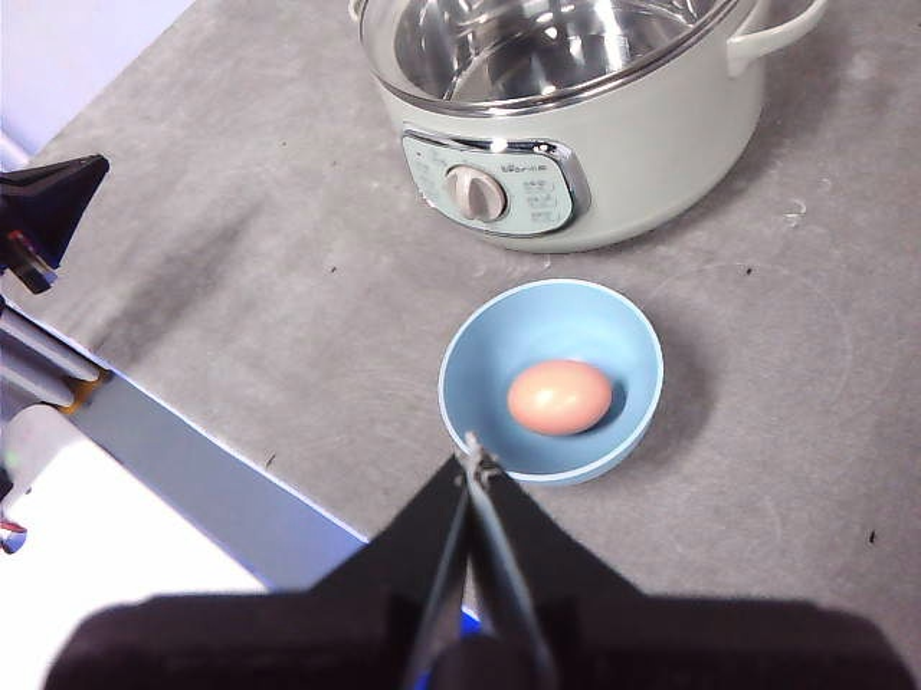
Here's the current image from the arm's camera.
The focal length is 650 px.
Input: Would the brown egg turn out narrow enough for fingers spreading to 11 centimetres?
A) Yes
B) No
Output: A)
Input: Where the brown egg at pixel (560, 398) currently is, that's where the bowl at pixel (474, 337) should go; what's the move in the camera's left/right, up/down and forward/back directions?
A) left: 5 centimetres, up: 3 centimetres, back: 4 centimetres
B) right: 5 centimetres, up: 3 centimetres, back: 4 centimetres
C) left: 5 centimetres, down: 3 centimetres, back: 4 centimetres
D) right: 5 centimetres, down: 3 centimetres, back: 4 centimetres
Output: D)
